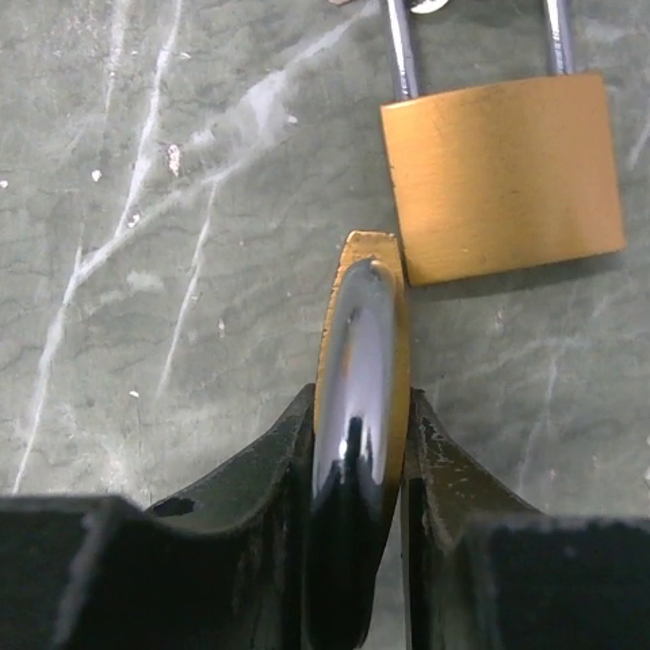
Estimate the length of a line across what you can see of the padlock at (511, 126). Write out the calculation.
Real size ≈ 5.6 cm
Opposite edges: (386, 144), (607, 113)
Size in the image = √((607 - 386)² + (144 - 113)²) = 223 px
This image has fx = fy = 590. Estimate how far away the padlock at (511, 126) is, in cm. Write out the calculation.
Distance from the camera = focal length · real size / size in the image = 590 · 5.6 / 223 = 14.8 cm
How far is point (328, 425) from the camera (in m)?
0.100
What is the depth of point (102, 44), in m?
0.146
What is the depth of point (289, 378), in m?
0.160
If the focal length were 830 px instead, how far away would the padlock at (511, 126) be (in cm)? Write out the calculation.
Distance from the camera = focal length · real size / size in the image = 830 · 5.6 / 223 = 20.8 cm
